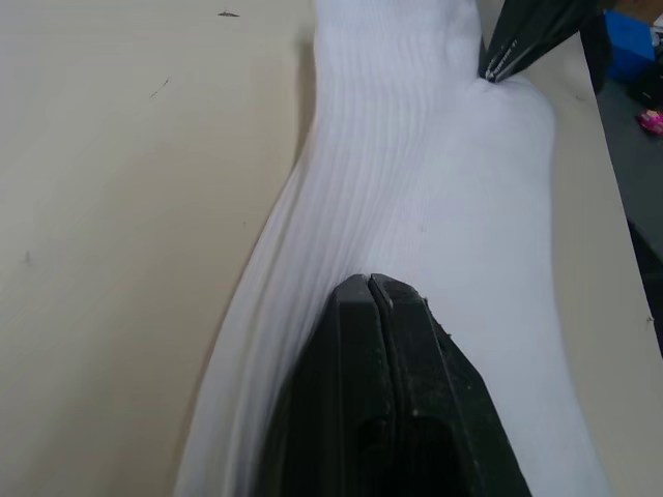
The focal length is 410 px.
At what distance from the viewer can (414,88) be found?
12.5cm

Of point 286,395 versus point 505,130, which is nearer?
point 286,395

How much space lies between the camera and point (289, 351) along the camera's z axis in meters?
0.08

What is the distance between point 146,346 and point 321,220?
0.04m

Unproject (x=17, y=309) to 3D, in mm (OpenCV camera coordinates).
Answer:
(-63, 12, 82)

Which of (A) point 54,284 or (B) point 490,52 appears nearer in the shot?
(A) point 54,284

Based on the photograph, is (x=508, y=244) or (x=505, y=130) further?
(x=505, y=130)

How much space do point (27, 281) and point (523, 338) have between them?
11.0cm

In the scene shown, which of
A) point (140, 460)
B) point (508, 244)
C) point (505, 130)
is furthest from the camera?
point (505, 130)

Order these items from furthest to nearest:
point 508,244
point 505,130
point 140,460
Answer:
point 505,130
point 508,244
point 140,460

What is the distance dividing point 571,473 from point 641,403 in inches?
1.43

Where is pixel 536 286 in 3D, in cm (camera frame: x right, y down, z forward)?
(5.3, 1.0, 10.6)

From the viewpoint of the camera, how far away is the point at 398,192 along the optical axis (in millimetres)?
105

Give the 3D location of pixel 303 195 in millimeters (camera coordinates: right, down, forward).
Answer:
(-7, -12, 98)

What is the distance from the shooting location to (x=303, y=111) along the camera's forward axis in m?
0.12

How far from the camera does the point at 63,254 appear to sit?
0.09m

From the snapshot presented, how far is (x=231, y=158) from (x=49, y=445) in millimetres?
73

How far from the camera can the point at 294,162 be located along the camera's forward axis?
11.0 centimetres

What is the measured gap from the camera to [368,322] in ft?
0.22

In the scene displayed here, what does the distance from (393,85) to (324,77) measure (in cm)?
2.1

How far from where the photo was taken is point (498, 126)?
13.3 centimetres

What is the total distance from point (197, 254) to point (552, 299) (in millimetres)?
90

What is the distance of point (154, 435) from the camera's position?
74 mm
